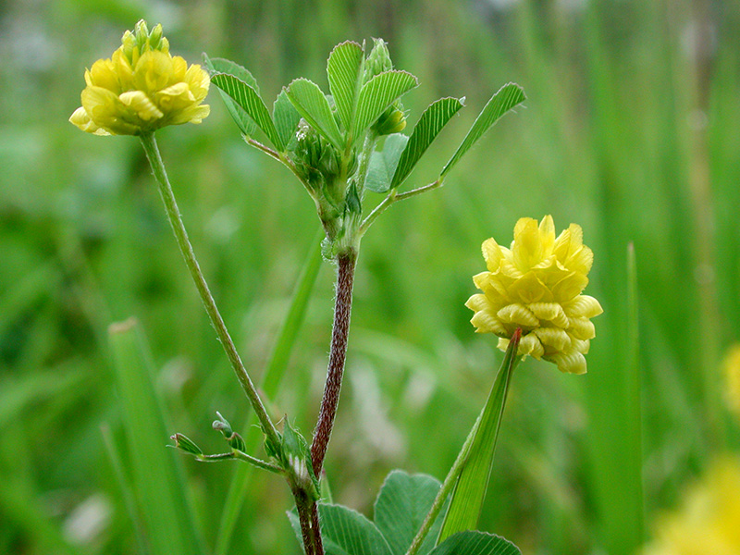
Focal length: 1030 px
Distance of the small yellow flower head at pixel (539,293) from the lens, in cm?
8.9 cm
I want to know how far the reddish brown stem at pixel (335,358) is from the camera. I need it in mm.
89 mm
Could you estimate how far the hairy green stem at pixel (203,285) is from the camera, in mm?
86 mm
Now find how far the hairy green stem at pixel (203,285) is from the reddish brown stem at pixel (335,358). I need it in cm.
1.3 cm
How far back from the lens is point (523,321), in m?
0.087 m
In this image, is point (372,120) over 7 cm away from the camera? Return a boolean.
true
